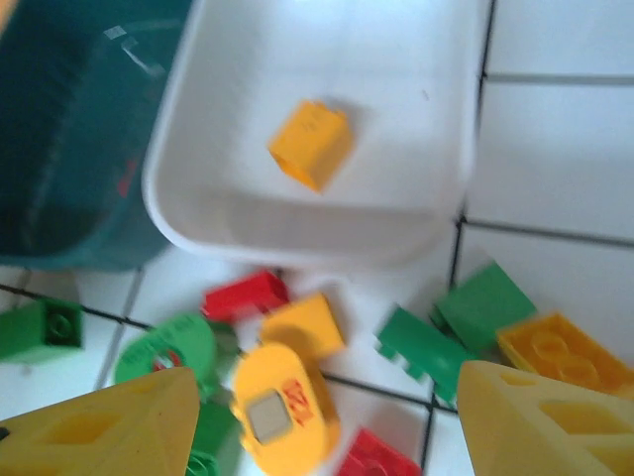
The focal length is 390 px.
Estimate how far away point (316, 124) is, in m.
0.228
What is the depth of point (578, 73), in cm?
23.3
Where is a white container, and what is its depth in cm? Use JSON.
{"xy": [297, 223], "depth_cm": 24.7}
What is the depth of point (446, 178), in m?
0.226
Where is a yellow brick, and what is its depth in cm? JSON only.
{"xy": [302, 327], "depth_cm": 20.8}
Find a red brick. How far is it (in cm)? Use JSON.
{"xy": [246, 296], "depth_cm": 20.8}
